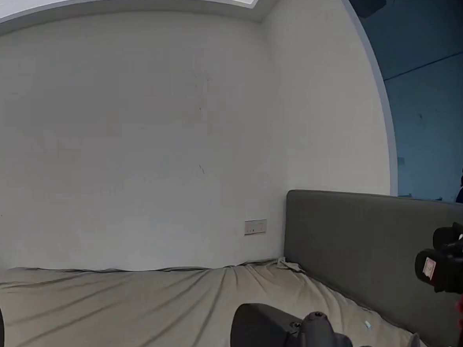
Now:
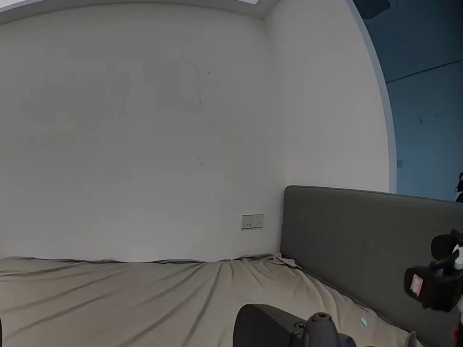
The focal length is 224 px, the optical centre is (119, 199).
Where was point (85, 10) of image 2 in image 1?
[83, 20]
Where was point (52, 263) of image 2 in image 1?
[57, 273]
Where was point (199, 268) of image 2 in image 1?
[204, 275]
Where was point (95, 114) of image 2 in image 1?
[96, 125]
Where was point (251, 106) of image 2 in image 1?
[251, 112]
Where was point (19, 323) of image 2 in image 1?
[25, 334]
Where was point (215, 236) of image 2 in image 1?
[219, 243]
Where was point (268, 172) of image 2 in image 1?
[270, 177]
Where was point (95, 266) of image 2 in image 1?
[100, 275]
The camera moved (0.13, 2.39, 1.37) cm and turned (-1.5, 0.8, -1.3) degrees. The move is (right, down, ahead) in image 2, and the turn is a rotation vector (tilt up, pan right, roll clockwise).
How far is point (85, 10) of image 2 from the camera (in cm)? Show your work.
Same point in image 1: (83, 20)
Lens distortion: too large to triangulate
Depth ≈ 125.6 cm
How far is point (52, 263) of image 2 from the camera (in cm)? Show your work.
Same point in image 1: (57, 273)
Lens distortion: small
With the camera's turn undone = (57, 273) rotated by (1.5, -0.8, 1.3) degrees = (53, 265)
Shift in y = 265 − 263 = 2 px, too small to triangulate
Depth ≈ 136.8 cm
